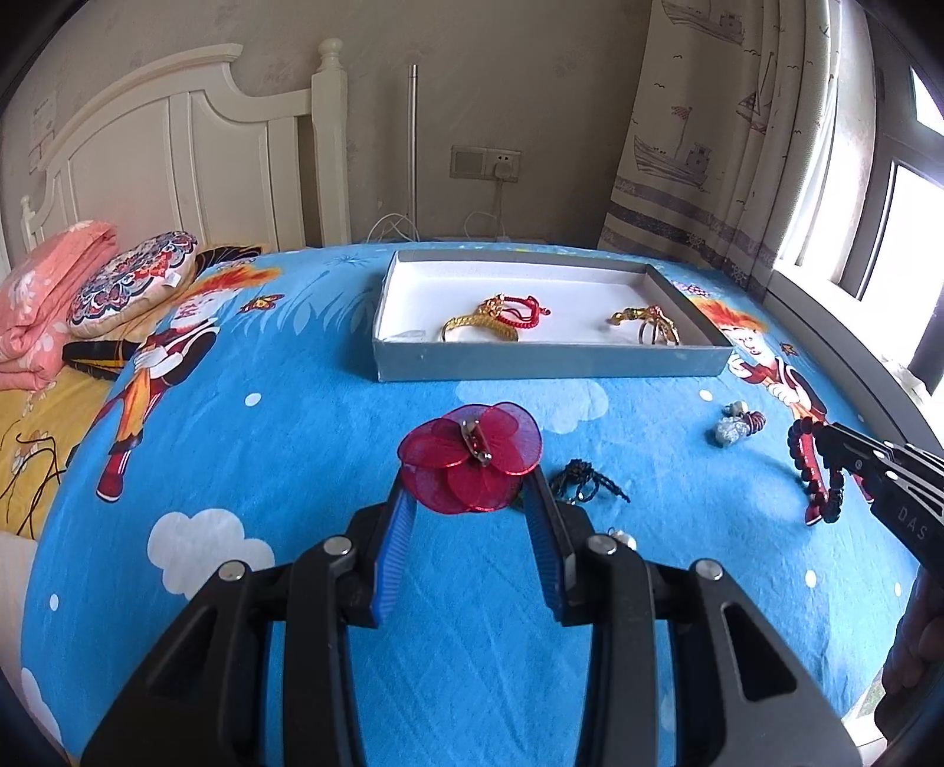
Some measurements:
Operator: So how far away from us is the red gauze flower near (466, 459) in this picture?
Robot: 4.2 inches, roughly.
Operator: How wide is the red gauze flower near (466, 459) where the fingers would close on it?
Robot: I'd say 1.7 inches.
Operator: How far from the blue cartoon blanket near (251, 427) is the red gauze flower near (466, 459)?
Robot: Roughly 6.7 inches.
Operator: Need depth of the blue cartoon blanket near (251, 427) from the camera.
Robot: Roughly 8.0 inches from the viewpoint.
